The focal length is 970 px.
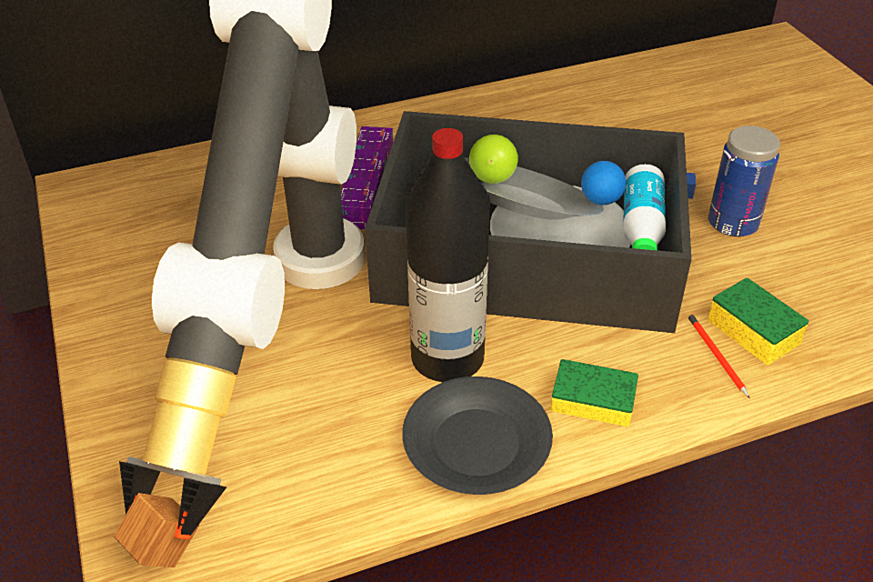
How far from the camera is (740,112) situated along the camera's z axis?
61.09 inches

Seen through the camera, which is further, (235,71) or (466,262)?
(466,262)

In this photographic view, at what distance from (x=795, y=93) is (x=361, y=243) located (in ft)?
2.630

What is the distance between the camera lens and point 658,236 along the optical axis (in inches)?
47.05

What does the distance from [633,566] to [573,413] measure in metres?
1.055

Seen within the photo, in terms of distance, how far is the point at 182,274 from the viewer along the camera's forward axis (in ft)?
2.964

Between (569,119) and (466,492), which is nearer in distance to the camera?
(466,492)

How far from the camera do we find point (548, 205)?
1256mm

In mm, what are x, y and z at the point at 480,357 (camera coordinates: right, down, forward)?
(52, 78, 1138)

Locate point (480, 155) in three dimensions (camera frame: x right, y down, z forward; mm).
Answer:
(57, -174, 1247)

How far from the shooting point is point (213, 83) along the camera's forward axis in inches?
59.10

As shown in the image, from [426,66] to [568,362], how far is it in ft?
2.295

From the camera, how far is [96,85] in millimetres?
1437

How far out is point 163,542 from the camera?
874mm

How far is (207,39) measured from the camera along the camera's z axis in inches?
57.18

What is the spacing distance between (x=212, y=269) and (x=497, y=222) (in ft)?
1.589

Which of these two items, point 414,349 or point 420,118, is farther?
point 420,118

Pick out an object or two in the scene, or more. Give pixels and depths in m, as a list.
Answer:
- jar (744, 180): 1.255 m
